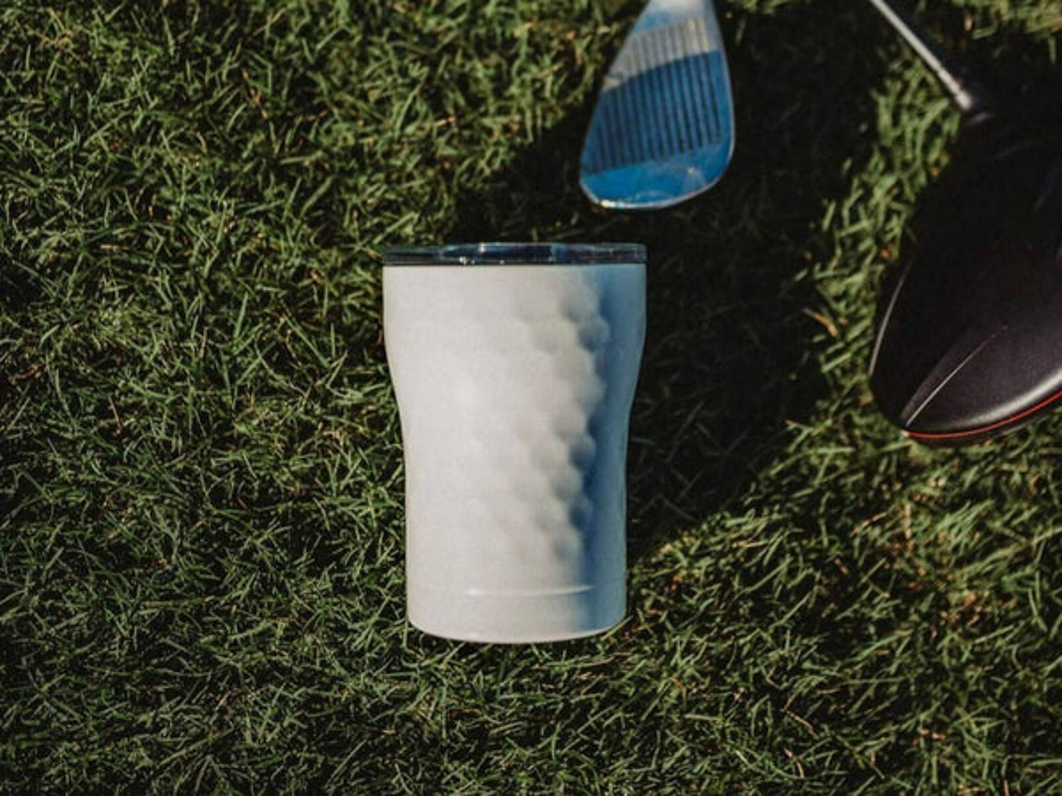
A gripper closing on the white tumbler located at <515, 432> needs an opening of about 7.1 cm.
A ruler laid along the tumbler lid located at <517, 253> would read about 8.1 cm.
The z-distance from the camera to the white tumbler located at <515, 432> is 49.9 cm.
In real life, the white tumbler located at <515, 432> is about 12.6 cm long.
